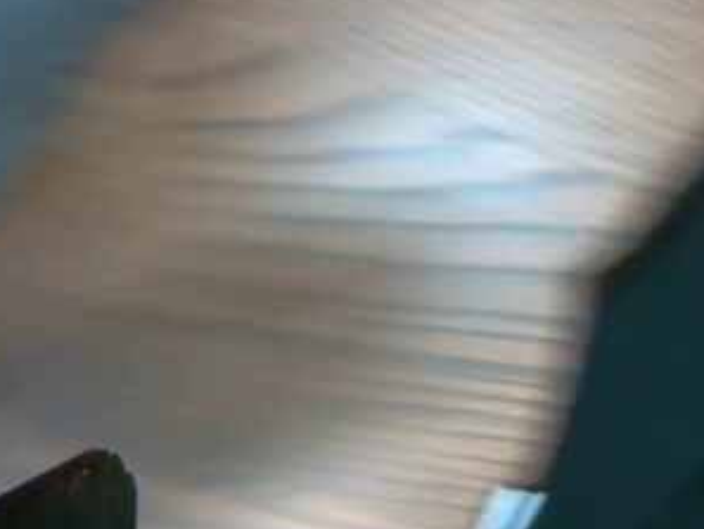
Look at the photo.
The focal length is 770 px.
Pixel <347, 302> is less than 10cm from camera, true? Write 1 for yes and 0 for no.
0
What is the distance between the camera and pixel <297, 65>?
About 21.7cm.
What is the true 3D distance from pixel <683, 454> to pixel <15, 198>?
About 21.3cm.
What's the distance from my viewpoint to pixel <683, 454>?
About 24.5cm.
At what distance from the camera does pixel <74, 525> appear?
About 9.2cm.
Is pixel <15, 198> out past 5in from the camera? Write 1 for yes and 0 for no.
1
